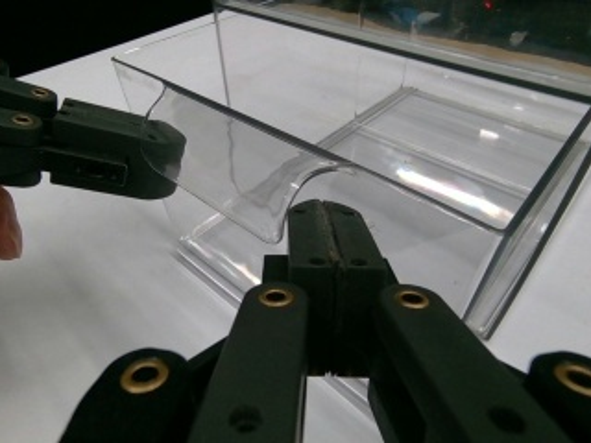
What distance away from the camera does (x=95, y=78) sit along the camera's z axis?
1.285 feet

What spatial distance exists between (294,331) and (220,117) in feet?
0.215

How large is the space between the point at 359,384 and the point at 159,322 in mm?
94

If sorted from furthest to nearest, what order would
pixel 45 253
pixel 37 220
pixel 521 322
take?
pixel 37 220 → pixel 45 253 → pixel 521 322

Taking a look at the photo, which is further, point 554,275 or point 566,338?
point 554,275

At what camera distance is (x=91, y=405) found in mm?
50

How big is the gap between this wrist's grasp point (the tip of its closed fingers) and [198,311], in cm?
10.1

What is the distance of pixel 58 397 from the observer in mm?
161

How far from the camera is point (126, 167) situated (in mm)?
130

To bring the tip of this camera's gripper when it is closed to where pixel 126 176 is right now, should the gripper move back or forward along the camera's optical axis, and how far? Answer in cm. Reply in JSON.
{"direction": "forward", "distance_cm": 2.0}

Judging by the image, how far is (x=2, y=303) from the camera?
0.196m

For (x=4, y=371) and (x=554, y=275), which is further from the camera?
(x=554, y=275)

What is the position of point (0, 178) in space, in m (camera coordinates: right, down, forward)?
(-0.090, -0.013, 0.120)

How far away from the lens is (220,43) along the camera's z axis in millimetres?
186

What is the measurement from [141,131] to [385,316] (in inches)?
4.04

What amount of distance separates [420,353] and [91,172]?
0.114 metres

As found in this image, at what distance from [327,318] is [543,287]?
0.531 ft

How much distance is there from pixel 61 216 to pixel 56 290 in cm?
6.0

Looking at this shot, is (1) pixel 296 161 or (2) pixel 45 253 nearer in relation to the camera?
(1) pixel 296 161

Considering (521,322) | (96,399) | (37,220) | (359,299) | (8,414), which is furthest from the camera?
(37,220)

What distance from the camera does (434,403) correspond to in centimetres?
5.2

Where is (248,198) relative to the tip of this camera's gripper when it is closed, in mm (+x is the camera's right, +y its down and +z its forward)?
(-20, -13, 6)

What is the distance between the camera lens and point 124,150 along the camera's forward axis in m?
0.129

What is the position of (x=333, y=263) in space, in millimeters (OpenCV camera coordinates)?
(7, 8, 80)

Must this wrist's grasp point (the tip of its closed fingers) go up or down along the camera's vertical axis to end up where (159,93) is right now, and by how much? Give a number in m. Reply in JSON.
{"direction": "up", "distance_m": 0.049}

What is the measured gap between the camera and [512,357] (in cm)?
16.9

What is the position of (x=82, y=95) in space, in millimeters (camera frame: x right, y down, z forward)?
(-197, -117, 365)
